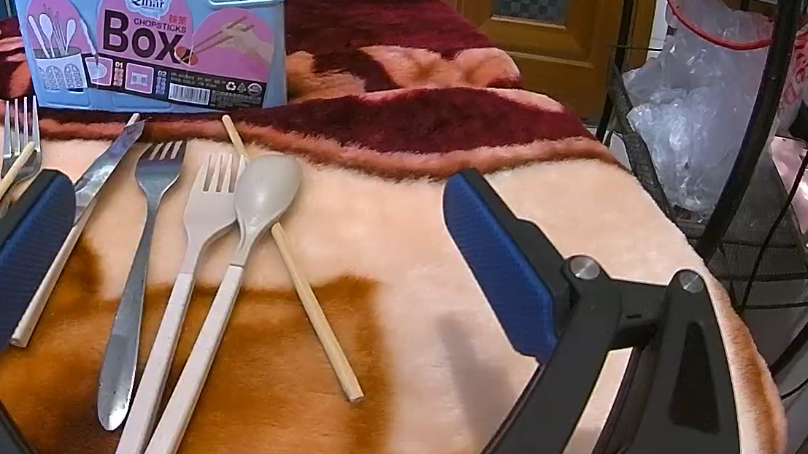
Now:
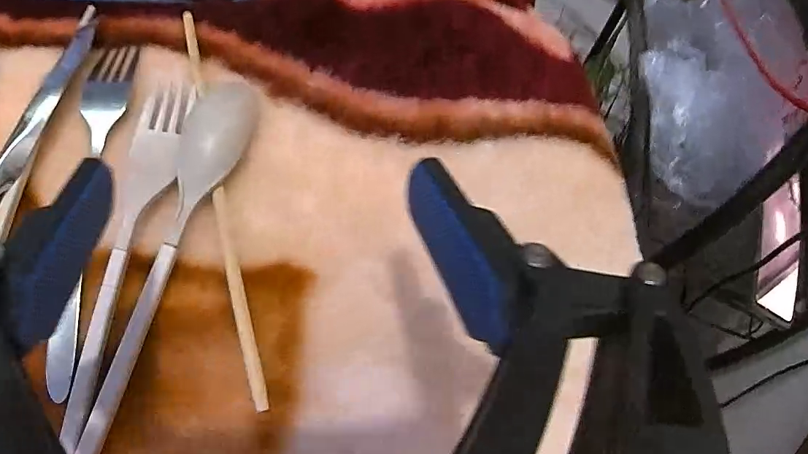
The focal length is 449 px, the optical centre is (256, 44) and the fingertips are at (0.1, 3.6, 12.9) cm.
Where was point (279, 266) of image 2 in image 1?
[343, 278]
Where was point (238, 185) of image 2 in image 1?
[293, 225]
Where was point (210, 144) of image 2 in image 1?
[263, 194]
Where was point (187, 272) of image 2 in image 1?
[253, 294]
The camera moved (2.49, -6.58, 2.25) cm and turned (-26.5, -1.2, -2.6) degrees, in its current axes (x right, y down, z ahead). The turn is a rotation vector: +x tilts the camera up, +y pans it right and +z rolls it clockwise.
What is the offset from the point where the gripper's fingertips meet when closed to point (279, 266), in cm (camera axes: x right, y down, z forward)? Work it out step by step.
Same point in image 1: (343, 278)
Lens distortion: noticeable, but triangulation still works here
With the camera's turn undone = (343, 278) rotated by (26.5, 1.2, 2.6) degrees = (337, 56)
Shift in y = 56 - 266 = -210 px
Pixels from centre = 56 - 44 = 12 px
Depth = (focal length * move down - pixels from centre * move ahead) / shift = (449 * (-6.58) - 12 * 2.25) / (-210) = (-2954.42 - 27) / (-210) = -2981.42 / (-210) = 14.2 cm
Right of the camera: about 0.8 cm
Down from the camera: about 7.7 cm
From the fingertips = (right, down, depth) - fingertips = (0.8, 7.7, 14.2) - (0.1, 3.6, 12.9) = (0.7, 4.1, 1.3) cm
If I closed now, would that point be between the fingertips? no
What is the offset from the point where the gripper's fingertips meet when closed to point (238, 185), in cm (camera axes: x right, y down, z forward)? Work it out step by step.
Same point in image 1: (293, 225)
Lens distortion: small
With the camera's turn undone = (293, 225) rotated by (26.5, 1.2, 2.6) degrees = (297, 10)
Shift in y = 10 - 185 = -175 px
Pixels from centre = 10 - 44 = -34 px
Depth = (focal length * move down - pixels from centre * move ahead) / shift = (449 * (-6.58) - (-34) * 2.25) / (-175) = (-2954.42 - (-76.5)) / (-175) = -2877.92 / (-175) = 16.4 cm
Right of the camera: about -0.7 cm
Down from the camera: about 5.3 cm
From the fingertips = (right, down, depth) - fingertips = (-0.7, 5.3, 16.4) - (0.1, 3.6, 12.9) = (-0.8, 1.7, 3.5) cm
If I closed now, would that point be between the fingertips? no
